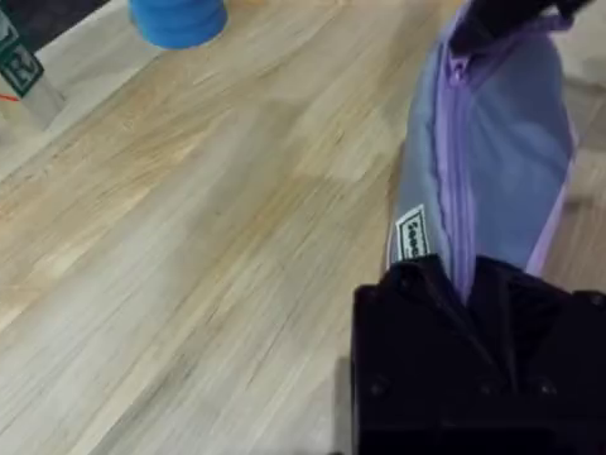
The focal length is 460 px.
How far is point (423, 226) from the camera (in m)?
0.195
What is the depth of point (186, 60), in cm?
37.4
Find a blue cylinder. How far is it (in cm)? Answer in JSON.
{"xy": [178, 19], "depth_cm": 35.8}
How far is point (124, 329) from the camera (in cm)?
26.6
